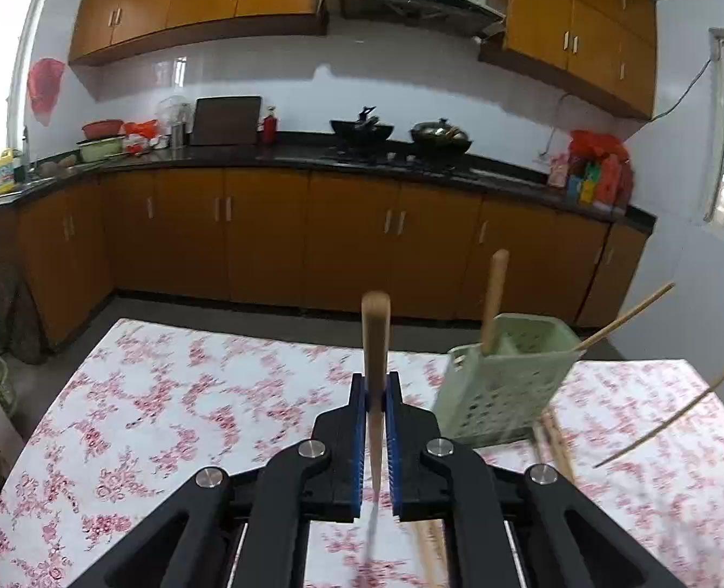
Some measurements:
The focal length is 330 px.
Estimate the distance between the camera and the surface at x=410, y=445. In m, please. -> 0.08
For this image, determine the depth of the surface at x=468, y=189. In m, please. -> 1.36
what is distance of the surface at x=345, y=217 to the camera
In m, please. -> 1.41
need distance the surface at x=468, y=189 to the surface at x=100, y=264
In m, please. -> 1.89
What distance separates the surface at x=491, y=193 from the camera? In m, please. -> 1.36
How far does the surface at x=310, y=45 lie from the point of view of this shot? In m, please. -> 1.49
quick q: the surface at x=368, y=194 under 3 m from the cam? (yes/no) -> Yes
